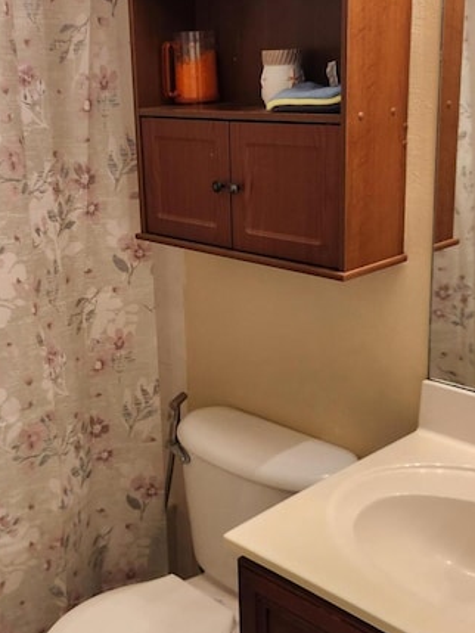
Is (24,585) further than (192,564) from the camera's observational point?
No

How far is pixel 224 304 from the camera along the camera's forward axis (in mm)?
1972

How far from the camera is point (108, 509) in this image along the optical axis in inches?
84.2

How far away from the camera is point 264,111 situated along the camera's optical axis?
154cm

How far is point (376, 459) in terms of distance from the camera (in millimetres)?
1552

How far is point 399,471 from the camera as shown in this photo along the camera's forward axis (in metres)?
1.51

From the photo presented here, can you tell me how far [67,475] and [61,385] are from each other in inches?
8.9

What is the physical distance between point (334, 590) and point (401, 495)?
0.30m

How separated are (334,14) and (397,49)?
174mm

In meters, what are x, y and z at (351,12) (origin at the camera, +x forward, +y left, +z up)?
(1.36, -0.18, 0.48)

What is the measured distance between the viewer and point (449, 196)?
5.03 ft

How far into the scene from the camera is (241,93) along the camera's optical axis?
5.81 ft

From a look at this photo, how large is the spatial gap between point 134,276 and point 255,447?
1.66ft

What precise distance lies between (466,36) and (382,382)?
2.21 ft

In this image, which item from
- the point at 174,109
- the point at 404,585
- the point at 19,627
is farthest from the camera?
the point at 19,627

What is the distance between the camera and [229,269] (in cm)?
193

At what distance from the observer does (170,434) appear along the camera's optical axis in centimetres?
220

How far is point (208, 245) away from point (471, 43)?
598 mm

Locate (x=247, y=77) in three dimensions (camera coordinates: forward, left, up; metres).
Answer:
(1.75, -0.02, 0.49)

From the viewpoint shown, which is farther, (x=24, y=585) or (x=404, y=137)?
(x=24, y=585)

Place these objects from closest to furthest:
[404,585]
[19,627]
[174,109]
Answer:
[404,585] < [174,109] < [19,627]

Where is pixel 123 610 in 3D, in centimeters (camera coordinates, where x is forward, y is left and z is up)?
(179, 24, -61)

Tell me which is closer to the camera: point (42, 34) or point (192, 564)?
point (42, 34)
